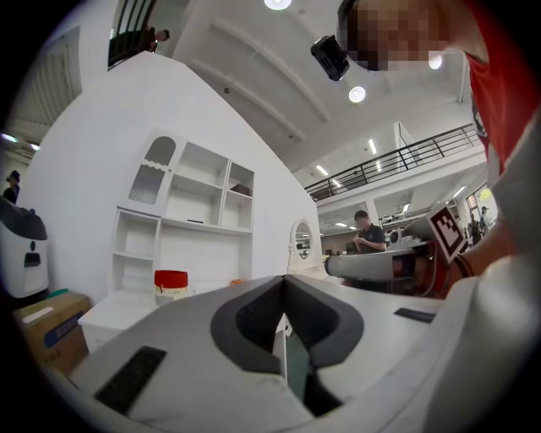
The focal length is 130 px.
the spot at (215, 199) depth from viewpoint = 1.04 meters
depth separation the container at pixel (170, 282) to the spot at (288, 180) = 1.51 meters
